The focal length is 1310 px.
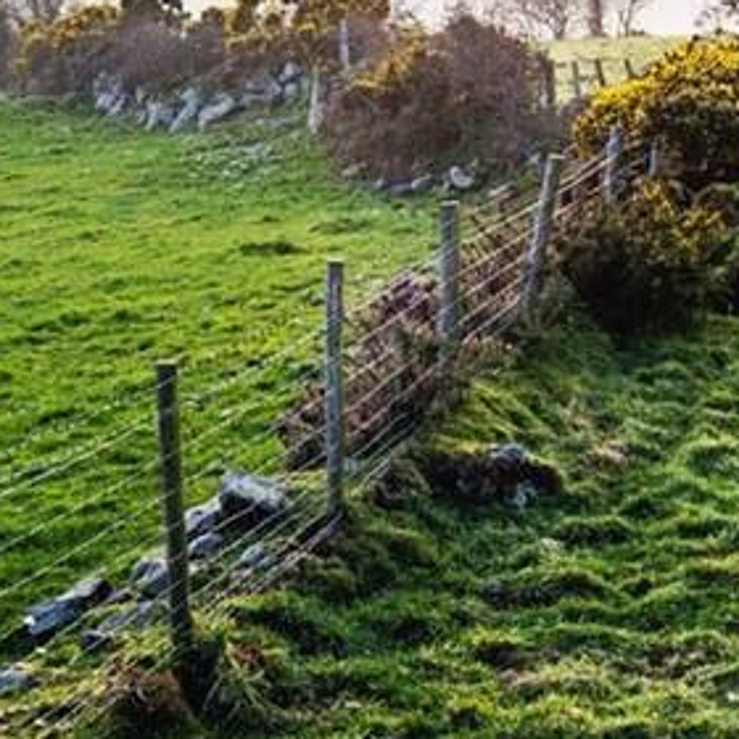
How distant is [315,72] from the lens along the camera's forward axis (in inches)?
1241

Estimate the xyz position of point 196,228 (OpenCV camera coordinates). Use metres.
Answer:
(-3.10, -2.54, 23.37)

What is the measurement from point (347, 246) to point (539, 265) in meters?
6.76

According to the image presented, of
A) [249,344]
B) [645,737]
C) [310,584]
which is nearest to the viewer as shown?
[645,737]

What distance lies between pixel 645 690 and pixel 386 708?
5.48 feet

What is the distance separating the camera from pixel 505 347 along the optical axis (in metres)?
13.3

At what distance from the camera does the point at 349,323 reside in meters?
14.4

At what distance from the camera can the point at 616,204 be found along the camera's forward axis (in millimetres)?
16022

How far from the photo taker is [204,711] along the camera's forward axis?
825 centimetres

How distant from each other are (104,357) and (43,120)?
900 inches

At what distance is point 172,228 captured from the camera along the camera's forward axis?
23687 millimetres

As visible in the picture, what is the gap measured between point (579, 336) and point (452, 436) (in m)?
3.33

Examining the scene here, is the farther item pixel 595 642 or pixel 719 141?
pixel 719 141

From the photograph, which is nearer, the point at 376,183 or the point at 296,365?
the point at 296,365

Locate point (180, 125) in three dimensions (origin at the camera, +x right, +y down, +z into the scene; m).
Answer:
(-5.01, -6.47, 34.24)

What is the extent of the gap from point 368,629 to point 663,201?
798 centimetres

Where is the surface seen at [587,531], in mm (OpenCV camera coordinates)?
(1750, 1288, 10697)

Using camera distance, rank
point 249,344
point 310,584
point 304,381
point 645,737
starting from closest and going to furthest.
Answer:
1. point 645,737
2. point 310,584
3. point 304,381
4. point 249,344

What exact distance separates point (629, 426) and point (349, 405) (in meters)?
2.80

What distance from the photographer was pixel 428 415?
11.7m

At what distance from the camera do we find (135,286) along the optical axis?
1993 centimetres

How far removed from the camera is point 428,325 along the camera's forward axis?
12779 mm

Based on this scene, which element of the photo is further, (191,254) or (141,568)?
(191,254)
